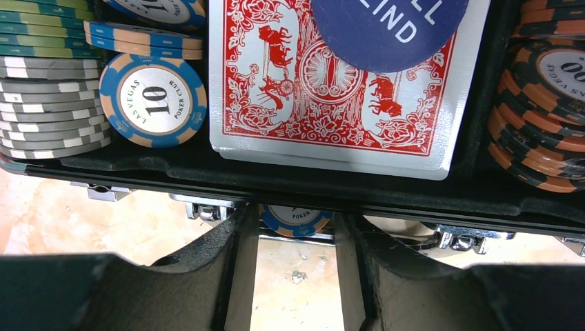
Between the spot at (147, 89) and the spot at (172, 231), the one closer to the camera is the spot at (147, 89).
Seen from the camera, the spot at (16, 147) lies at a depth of 11 centimetres.
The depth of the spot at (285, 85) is 11 centimetres.
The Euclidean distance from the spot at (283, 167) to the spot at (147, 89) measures 6 centimetres.
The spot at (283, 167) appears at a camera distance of 11 centimetres.
